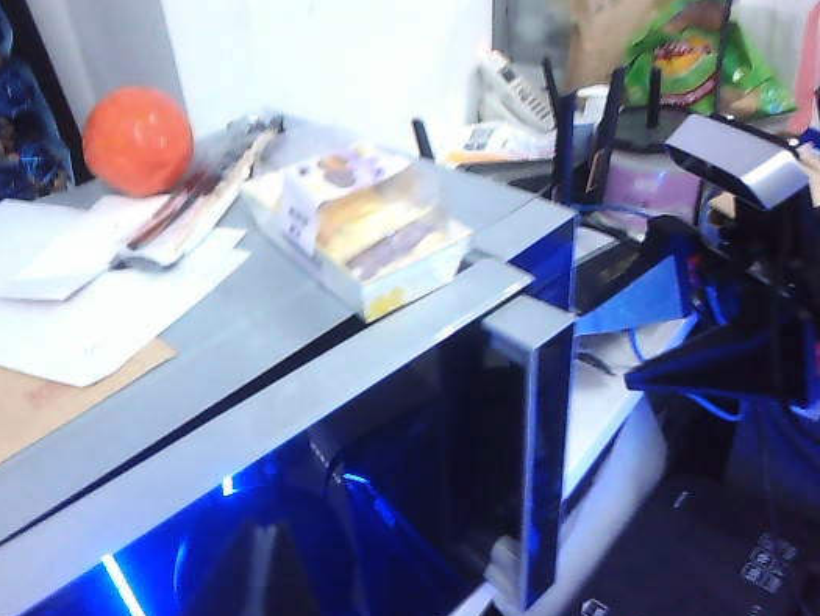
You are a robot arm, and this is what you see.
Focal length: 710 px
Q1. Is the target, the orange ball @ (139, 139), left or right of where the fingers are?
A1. left

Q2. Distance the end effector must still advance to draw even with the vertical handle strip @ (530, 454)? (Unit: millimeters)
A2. 232

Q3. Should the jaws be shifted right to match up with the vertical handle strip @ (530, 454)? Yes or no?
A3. Yes.

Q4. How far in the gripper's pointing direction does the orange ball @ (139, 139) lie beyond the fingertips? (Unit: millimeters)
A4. 395

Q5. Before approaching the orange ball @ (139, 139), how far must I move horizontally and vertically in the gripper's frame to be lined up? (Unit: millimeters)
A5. 127 left / 90 down

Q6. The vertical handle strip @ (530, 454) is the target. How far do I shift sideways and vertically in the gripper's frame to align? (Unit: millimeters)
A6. 118 right / 216 down

